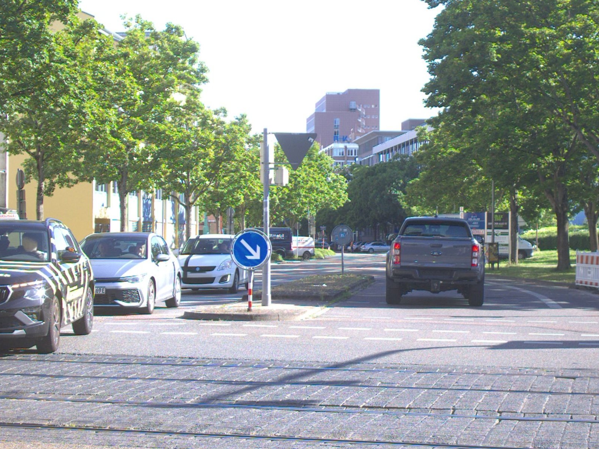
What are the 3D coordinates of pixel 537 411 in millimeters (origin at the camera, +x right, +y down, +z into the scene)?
(1855, 1445, 10035)

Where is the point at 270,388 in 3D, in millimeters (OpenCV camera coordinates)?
(-254, 1431, 11289)

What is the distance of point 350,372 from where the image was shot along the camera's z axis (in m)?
12.8

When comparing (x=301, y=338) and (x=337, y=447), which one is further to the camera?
(x=301, y=338)

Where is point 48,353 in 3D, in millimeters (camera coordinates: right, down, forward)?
(-2796, 1424, 14330)

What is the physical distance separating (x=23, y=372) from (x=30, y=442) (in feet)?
13.8

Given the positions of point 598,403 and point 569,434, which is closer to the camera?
point 569,434

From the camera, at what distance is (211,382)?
1182cm

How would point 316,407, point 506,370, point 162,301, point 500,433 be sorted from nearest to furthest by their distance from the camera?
point 500,433
point 316,407
point 506,370
point 162,301

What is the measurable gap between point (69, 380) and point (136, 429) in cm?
321

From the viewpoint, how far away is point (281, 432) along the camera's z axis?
8.77 meters

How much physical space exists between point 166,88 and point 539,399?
46.2 meters

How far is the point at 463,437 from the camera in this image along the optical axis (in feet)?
28.4

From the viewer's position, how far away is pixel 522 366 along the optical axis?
45.1ft

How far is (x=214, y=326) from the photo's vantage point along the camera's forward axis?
19055 mm

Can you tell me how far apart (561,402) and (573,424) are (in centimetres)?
115

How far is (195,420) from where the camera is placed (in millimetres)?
9225

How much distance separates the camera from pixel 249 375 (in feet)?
40.4

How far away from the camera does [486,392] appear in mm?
11333

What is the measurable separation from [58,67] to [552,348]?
23558mm

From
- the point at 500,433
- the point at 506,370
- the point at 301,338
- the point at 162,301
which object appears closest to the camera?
the point at 500,433

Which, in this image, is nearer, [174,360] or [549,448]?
[549,448]

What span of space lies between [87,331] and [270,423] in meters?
8.23
